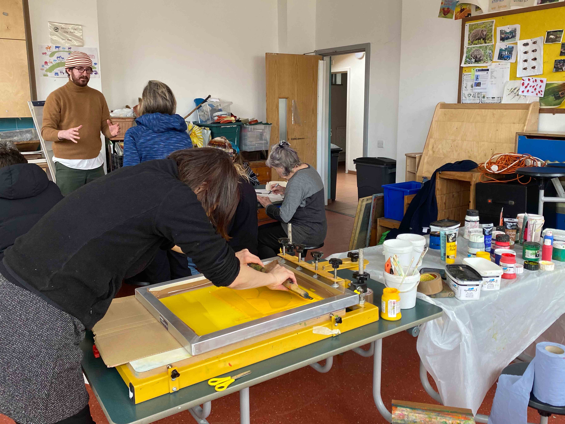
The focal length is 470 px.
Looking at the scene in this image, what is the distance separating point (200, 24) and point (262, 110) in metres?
1.40

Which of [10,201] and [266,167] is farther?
[266,167]

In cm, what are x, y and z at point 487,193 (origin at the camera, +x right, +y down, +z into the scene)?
(156, -14, 356)

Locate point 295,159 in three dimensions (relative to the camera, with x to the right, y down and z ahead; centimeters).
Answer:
(9, -36, 318)

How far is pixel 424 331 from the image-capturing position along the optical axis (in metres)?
1.72

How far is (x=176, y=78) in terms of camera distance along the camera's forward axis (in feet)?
19.2

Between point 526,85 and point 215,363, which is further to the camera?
point 526,85

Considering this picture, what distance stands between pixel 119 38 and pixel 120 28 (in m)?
0.11

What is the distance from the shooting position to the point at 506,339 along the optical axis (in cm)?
192

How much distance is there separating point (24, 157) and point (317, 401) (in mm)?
2615

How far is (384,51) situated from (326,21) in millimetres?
1219

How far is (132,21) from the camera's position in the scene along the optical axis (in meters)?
5.45

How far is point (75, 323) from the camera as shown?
1213 mm

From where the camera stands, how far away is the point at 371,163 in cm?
541

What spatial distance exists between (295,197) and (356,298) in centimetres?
158

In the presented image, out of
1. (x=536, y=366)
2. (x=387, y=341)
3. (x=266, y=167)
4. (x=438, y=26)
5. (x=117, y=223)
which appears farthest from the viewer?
(x=266, y=167)

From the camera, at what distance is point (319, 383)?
2403mm

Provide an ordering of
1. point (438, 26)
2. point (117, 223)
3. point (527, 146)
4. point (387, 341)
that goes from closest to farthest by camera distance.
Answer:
point (117, 223)
point (387, 341)
point (527, 146)
point (438, 26)

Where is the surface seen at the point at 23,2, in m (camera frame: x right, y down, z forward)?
(-2.35, -1.91, 4.28)

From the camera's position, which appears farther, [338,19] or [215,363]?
[338,19]

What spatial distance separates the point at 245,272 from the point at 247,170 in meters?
2.99

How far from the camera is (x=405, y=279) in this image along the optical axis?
1.65m

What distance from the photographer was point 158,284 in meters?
1.71
